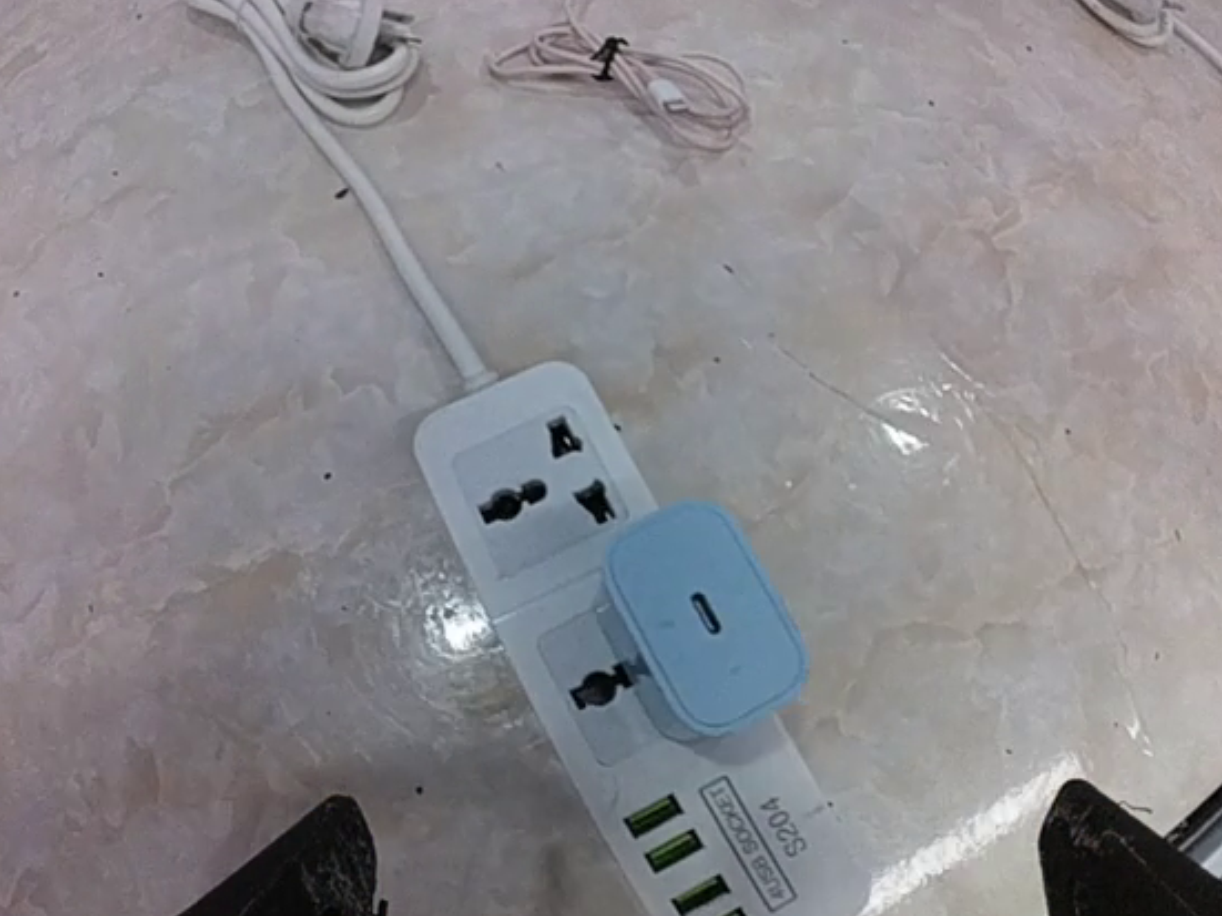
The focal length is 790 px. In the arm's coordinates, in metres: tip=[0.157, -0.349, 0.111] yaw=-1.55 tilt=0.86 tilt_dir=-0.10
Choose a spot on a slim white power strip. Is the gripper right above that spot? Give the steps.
Slim white power strip: at (721, 830)
Spot straight below the gripper: (662, 810)
Error right in the image ~ 0.013 m
Error up in the image ~ -0.005 m
Image right, in the arm's axes = (cos(yaw), sin(yaw)) = (cos(-1.55), sin(-1.55)) = (0.021, -1.000)
Image up, in the arm's axes = (-sin(yaw), cos(yaw)) = (1.000, 0.021)
Move = error right * image right + error up * image up = 0.013 * (0.021, -1.000) + (-0.005) * (1.000, 0.021) = (-0.005, -0.013) m
Target = tip + move = (0.157, -0.349) + (-0.005, -0.013) = (0.152, -0.362) m
Length of the move = sqrt((-0.005)**2 + (-0.013)**2) = 0.014 m
Lined up (within 0.02 m)? 0.014 < 0.02, so yes
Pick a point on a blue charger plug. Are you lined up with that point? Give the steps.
Blue charger plug: at (706, 630)
Spot straight below the gripper: (662, 810)
Error right in the image ~ 0.005 m
Error up in the image ~ 0.034 m
Image right, in the arm's axes = (cos(yaw), sin(yaw)) = (cos(-1.55), sin(-1.55)) = (0.021, -1.000)
Image up, in the arm's axes = (-sin(yaw), cos(yaw)) = (1.000, 0.021)
Move = error right * image right + error up * image up = 0.005 * (0.021, -1.000) + 0.034 * (1.000, 0.021) = (0.034, -0.004) m
Target = tip + move = (0.157, -0.349) + (0.034, -0.004) = (0.191, -0.353) m
Length of the move = sqrt(0.034**2 + (-0.004)**2) = 0.034 m
Lined up (within 0.02 m)? 0.034 >= 0.02, so no
